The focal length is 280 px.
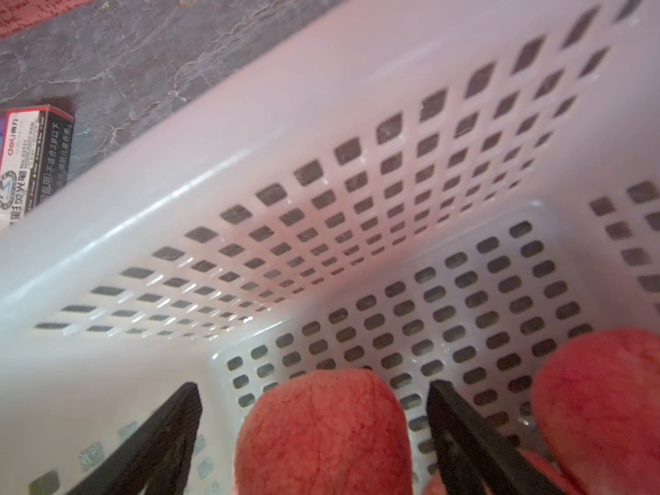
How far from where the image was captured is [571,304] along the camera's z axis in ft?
0.433

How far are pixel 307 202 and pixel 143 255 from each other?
0.045 meters

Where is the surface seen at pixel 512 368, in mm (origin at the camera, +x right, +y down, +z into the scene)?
(83, 52, 135)

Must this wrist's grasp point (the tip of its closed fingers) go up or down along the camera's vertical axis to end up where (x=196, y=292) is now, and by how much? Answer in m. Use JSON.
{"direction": "up", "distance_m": 0.034}

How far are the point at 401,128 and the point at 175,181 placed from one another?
0.052 meters

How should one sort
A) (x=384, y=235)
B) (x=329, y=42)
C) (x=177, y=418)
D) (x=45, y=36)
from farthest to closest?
1. (x=45, y=36)
2. (x=384, y=235)
3. (x=177, y=418)
4. (x=329, y=42)

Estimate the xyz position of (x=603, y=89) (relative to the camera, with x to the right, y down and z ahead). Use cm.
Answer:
(7.6, -4.1, 8.3)

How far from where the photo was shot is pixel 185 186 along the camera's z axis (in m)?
0.058

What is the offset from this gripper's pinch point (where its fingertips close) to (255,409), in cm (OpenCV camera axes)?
(-2.1, 0.7, 0.7)

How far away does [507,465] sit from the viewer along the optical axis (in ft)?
0.223

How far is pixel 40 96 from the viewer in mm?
199

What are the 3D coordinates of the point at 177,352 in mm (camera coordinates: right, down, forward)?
(-75, 48, 132)

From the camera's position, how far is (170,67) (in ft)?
0.603

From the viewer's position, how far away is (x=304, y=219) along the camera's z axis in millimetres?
83

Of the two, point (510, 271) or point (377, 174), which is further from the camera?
point (510, 271)

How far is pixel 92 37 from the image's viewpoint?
0.647 ft

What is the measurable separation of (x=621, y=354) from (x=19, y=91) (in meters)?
0.392

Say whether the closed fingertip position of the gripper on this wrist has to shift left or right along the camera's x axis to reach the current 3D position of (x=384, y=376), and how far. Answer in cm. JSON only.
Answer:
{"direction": "right", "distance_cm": 3.3}

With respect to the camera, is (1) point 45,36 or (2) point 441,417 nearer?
(2) point 441,417

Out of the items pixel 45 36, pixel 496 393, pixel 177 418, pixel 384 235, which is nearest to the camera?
pixel 177 418

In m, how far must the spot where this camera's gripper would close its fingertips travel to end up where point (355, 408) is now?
0.015

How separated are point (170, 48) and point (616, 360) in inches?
10.95

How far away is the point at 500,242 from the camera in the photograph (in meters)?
0.138

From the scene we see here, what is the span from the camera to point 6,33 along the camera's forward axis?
0.220 meters

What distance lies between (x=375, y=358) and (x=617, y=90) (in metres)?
0.125

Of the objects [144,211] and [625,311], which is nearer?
[144,211]

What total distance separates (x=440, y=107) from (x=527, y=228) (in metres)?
0.101
